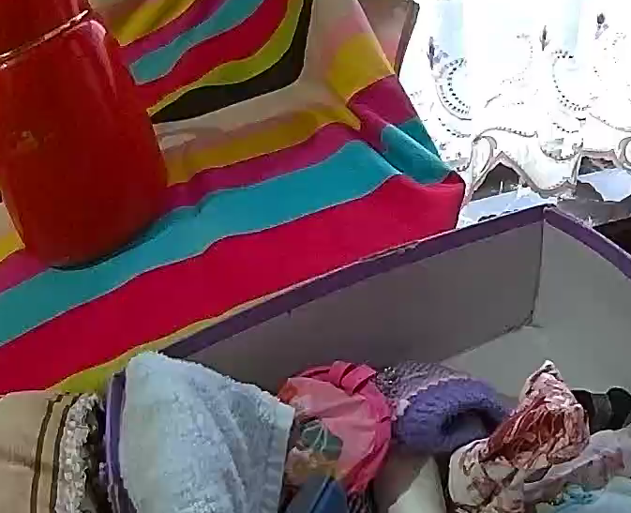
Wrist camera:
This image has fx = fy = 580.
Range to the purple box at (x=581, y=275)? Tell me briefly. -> The camera is 34.8 centimetres from the purple box at (x=581, y=275).
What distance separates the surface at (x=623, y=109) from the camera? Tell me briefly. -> 105.1 centimetres, roughly.
